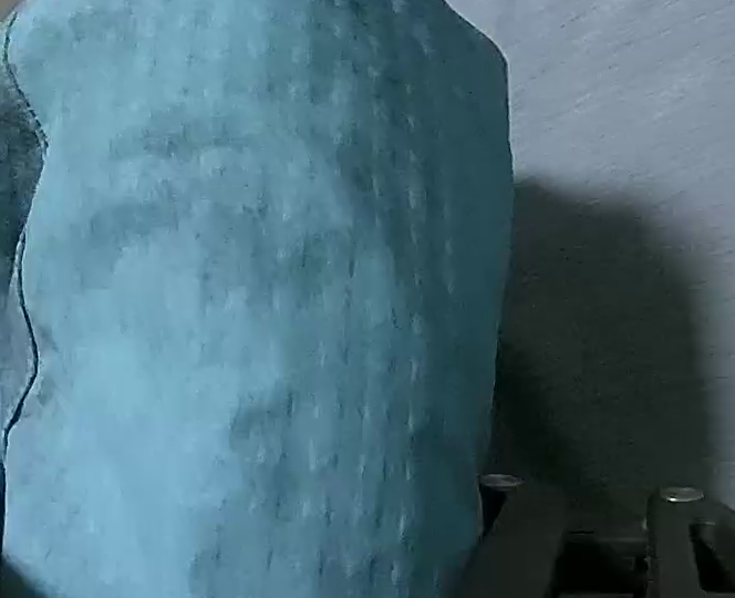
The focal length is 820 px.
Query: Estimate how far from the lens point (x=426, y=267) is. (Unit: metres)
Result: Roughly 0.11 metres from the viewpoint.
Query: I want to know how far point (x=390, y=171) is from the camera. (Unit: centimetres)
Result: The camera is 11 centimetres from point (x=390, y=171).
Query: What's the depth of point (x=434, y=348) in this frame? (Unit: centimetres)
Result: Somewhere near 10 centimetres.
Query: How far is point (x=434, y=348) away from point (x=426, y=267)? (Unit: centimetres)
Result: 1 centimetre or so.
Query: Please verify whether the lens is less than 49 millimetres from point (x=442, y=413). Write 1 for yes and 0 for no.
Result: 0
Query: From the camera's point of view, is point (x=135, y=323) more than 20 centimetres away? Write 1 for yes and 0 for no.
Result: 0
